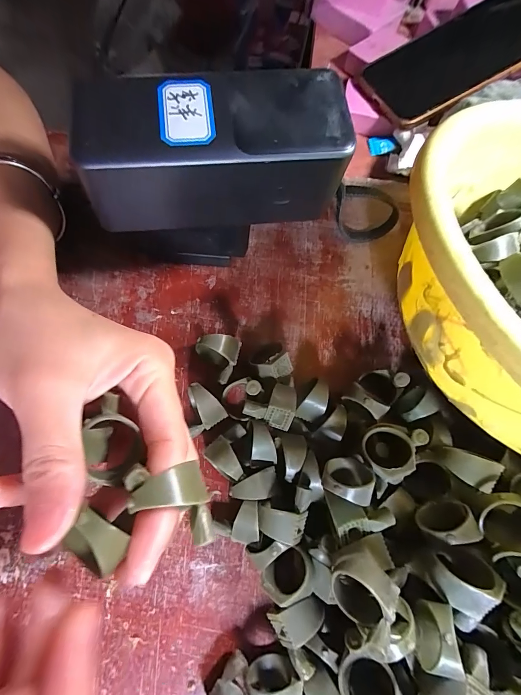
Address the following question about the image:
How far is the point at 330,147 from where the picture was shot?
0.509 ft

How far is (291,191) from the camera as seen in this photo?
6.81 inches

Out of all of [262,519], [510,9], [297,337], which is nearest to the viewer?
[262,519]

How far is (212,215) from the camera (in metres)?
0.18

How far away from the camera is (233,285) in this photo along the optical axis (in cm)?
23.7

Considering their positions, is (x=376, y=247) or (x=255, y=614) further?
(x=376, y=247)

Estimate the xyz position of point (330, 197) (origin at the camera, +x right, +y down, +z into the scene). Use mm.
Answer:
(35, -79, 181)

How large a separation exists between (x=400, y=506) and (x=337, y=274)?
0.15 metres

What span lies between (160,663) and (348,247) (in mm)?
281

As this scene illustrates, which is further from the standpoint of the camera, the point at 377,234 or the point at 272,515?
the point at 377,234

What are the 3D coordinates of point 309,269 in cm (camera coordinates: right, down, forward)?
(3.4, -5.7, 24.9)

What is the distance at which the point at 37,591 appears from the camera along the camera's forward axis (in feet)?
0.33

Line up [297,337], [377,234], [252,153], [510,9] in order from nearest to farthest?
[252,153] < [297,337] < [377,234] < [510,9]

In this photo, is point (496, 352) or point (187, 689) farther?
point (187, 689)

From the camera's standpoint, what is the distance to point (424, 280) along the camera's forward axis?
169 mm

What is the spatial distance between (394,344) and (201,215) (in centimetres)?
15.3

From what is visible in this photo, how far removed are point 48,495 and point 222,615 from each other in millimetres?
136

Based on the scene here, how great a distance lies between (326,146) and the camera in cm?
15.5

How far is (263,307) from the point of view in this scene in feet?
0.77

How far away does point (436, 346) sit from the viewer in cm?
17.0

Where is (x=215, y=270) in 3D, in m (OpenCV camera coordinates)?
(-0.034, -0.056, 0.238)

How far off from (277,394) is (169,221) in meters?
0.11

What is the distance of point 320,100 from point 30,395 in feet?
0.57
